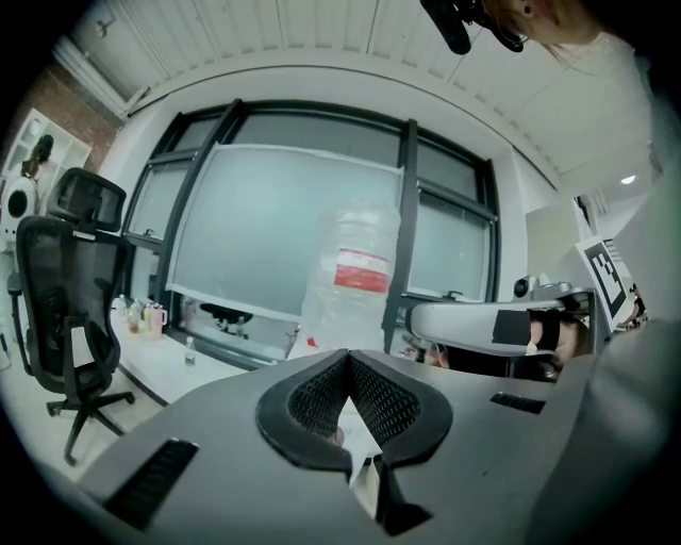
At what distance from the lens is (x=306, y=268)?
995 millimetres

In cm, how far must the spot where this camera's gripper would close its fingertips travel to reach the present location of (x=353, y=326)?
33.1

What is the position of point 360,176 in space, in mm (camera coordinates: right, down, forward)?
(116, -687, 1069)

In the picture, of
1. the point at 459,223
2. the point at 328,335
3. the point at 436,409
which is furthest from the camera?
the point at 459,223

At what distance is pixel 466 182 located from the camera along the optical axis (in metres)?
1.220

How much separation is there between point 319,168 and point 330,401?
1276 mm

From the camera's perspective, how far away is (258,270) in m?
0.965

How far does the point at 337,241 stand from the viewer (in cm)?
42.7

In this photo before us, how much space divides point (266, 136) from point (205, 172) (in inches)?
23.63

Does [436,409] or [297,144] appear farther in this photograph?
[297,144]

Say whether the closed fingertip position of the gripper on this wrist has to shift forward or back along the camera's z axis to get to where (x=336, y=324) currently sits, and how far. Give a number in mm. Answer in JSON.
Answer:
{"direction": "forward", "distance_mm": 304}

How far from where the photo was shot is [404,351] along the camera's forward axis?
1.202 m

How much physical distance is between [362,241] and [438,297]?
2.874ft

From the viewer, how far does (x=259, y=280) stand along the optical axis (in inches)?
37.90

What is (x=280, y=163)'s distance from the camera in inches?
40.26

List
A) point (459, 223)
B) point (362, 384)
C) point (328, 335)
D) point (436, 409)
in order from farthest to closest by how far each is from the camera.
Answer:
point (459, 223), point (328, 335), point (362, 384), point (436, 409)

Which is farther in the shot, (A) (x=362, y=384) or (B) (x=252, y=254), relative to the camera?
(B) (x=252, y=254)

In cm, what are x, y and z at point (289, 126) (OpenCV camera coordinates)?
(-48.2, -128.8, 110.7)

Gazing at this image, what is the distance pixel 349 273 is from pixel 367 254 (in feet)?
0.223

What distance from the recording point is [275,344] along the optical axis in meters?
1.017

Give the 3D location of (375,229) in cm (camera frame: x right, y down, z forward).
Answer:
(8.4, -11.3, 42.7)

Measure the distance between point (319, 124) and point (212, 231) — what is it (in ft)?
4.155

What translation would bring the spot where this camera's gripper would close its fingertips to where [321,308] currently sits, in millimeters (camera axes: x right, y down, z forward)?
(-67, 45, 306)

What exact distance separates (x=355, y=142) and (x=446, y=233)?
1.039 metres

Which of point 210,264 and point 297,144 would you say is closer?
point 210,264

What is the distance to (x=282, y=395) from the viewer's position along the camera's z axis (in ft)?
0.180

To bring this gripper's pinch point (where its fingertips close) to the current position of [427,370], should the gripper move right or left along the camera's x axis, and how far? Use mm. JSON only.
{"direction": "right", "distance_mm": 37}
